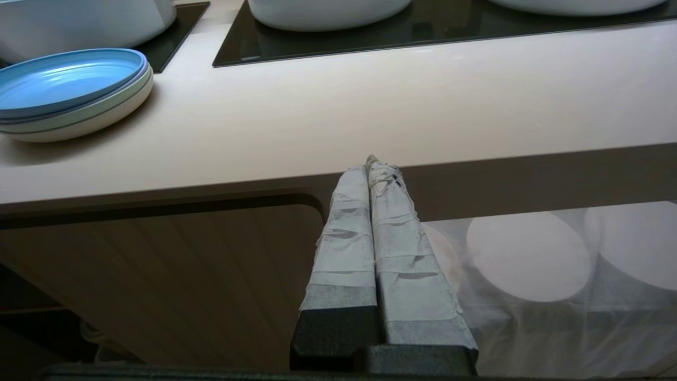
Prompt: How far from the camera would you say the point at x=133, y=339 is?
Response: 58.3cm.

Prompt: Need depth of the point at x=450, y=74 from the camera.
Response: 43.6cm.

Prompt: From where this photo was taken, how far away is the point at x=149, y=27?
Response: 59.3cm.

Prompt: Next: the point at x=175, y=153 or the point at x=80, y=292, which is closer to the camera?
Response: The point at x=175, y=153.

Prompt: Depth check: is the point at x=41, y=263 in front of the point at x=259, y=356 from the camera's point of view? (Y/N)
Response: Y.

